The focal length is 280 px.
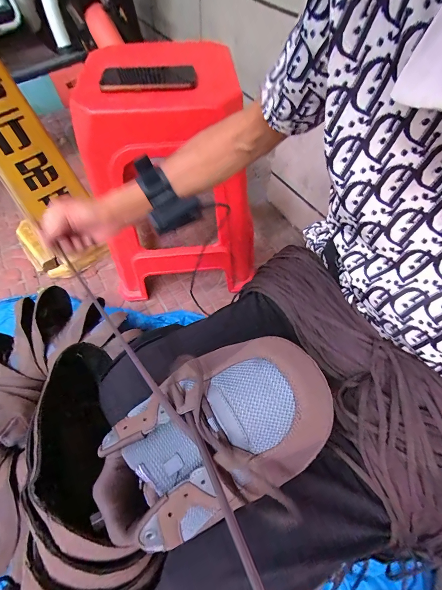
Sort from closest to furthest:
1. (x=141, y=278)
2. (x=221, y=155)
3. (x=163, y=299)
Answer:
(x=221, y=155) < (x=141, y=278) < (x=163, y=299)

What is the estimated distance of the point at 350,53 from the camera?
0.180 metres

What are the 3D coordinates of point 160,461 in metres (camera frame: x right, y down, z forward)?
(-0.050, 0.136, 0.228)

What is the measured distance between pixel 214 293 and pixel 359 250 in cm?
59.0

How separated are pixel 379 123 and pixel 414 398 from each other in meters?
0.242

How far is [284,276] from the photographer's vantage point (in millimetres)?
375

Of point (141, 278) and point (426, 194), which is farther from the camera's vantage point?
point (141, 278)

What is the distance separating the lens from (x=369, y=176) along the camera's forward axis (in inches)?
8.42

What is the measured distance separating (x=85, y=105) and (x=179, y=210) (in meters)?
0.301

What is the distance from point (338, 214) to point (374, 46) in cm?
11.5

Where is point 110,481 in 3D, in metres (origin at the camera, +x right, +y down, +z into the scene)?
(-0.100, 0.168, 0.250)

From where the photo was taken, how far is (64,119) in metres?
1.294

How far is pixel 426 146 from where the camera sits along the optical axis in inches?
7.18

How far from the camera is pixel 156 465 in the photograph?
0.749 ft

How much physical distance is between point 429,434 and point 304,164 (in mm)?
696

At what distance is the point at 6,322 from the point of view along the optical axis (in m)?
0.735

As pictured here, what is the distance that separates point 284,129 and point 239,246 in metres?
0.437

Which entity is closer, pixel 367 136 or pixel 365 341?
pixel 367 136

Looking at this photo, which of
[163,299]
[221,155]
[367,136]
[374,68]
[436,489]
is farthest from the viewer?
[163,299]

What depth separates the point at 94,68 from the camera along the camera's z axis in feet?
1.924

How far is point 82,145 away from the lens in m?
0.467

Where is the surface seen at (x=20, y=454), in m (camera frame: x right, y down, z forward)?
(-0.381, 0.304, 0.529)

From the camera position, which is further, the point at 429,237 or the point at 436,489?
the point at 436,489
